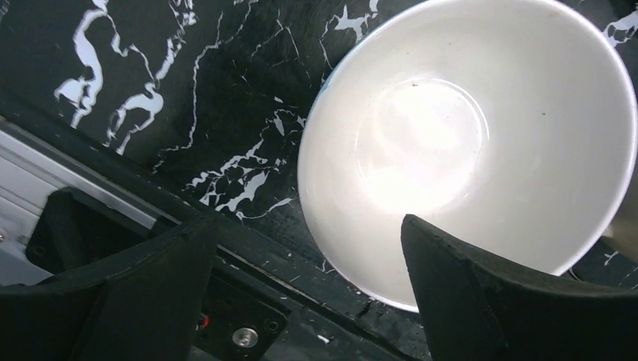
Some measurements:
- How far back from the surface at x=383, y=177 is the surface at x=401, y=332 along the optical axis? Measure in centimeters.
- about 5 cm
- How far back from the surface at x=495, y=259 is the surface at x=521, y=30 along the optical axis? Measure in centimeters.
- about 5 cm
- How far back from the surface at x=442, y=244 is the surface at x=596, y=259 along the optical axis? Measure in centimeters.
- about 14 cm
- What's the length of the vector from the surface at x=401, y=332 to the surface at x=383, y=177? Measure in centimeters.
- about 14 cm
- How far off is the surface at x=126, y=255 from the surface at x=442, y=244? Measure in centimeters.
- about 10 cm
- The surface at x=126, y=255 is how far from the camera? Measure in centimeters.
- about 9 cm
